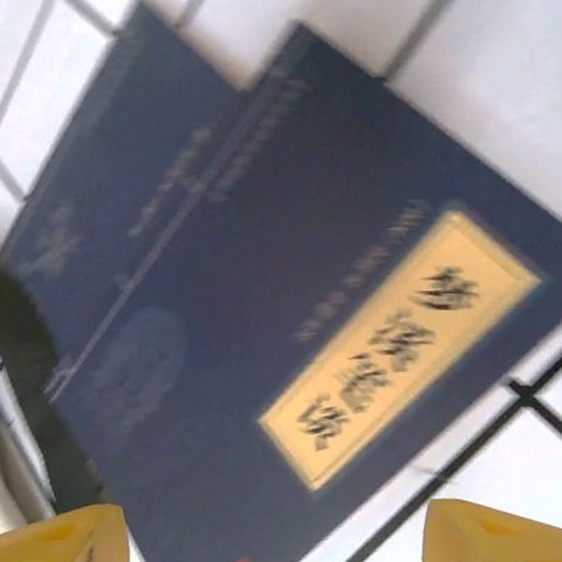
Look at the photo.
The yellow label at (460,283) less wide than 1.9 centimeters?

no

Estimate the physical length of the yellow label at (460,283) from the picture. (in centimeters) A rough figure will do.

about 9 centimeters

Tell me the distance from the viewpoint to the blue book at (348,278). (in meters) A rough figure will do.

about 0.17 meters

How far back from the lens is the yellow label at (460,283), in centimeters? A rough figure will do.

about 15 centimeters

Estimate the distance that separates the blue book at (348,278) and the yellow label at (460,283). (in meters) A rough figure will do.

about 0.03 meters

